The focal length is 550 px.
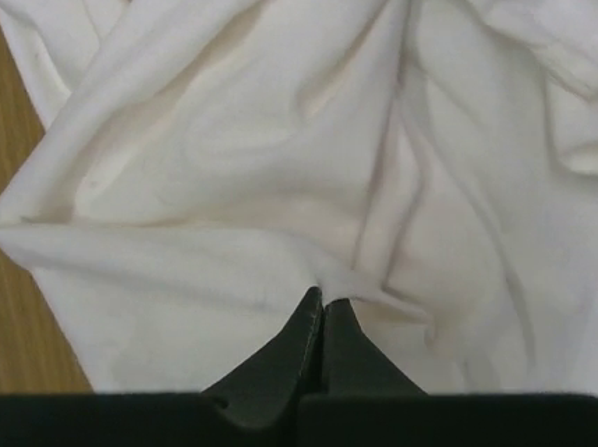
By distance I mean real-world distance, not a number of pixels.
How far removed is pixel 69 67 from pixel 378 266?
0.151 meters

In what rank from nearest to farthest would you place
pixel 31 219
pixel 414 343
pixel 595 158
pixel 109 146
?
1. pixel 595 158
2. pixel 414 343
3. pixel 109 146
4. pixel 31 219

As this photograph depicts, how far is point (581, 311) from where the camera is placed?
18.3cm

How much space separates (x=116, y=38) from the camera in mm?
199

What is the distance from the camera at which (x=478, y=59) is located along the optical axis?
7.19 inches

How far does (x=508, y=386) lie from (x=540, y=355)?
1.6cm

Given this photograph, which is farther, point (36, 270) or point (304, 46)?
point (36, 270)

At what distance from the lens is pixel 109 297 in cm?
23.4

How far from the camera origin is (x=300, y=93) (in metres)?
0.178

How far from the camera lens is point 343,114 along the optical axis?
0.179 meters

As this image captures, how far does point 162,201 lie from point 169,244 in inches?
0.68

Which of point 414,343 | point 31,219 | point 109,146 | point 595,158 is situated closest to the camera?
point 595,158

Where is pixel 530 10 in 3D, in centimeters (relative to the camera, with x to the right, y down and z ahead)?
(7.7, -7.1, 17.6)

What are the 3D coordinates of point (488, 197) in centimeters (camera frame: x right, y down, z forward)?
(6.7, -0.9, 18.8)

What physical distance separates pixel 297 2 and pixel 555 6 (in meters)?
0.085

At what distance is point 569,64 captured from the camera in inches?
6.77

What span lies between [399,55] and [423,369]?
11.3 cm

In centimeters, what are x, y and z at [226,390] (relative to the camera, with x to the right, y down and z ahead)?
(-1.1, 2.5, 8.2)

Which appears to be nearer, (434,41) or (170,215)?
(434,41)

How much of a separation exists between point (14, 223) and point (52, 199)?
22mm

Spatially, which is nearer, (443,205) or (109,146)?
(443,205)

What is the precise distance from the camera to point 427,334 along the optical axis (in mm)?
194

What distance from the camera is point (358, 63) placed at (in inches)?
7.11
